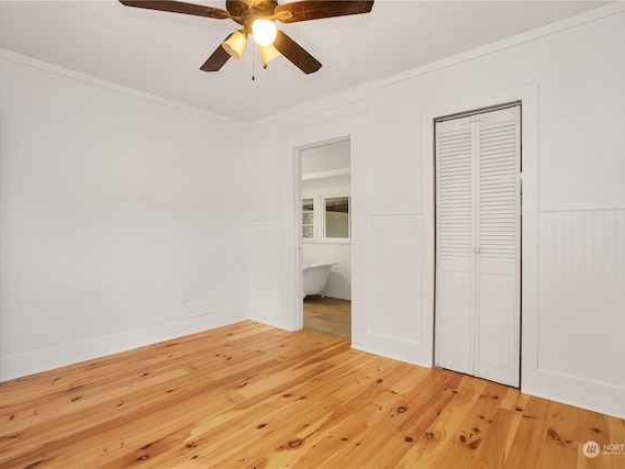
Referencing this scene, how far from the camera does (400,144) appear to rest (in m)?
3.05

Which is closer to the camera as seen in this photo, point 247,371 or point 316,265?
point 247,371

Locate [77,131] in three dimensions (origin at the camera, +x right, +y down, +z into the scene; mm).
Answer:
(-2145, -941, 3025)

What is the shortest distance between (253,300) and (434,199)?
8.85 ft

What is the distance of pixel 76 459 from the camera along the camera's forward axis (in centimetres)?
174

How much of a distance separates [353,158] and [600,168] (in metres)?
1.93

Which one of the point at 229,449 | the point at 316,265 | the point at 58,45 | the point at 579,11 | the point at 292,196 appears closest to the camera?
the point at 229,449

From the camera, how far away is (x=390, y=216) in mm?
3124

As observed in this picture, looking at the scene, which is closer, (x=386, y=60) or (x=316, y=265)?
(x=386, y=60)

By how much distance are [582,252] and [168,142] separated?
3.87 m

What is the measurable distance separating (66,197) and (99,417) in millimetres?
1914

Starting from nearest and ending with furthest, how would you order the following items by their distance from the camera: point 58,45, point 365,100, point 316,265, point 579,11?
point 579,11 → point 58,45 → point 365,100 → point 316,265

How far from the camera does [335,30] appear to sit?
2.35 meters

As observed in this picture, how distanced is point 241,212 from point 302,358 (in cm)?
215

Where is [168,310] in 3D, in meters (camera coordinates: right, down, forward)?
(-1.59, 0.84, 3.65)

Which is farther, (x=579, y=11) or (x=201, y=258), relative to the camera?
(x=201, y=258)

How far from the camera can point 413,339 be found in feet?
9.76

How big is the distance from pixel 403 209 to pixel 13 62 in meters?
3.49

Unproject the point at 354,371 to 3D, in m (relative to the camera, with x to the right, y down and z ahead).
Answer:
(0.35, 1.17, 2.81)

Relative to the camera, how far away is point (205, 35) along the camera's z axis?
241cm

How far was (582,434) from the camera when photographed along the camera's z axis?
1919mm

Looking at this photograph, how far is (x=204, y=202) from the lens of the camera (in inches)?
158

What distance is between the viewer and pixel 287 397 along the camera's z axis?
7.82 ft
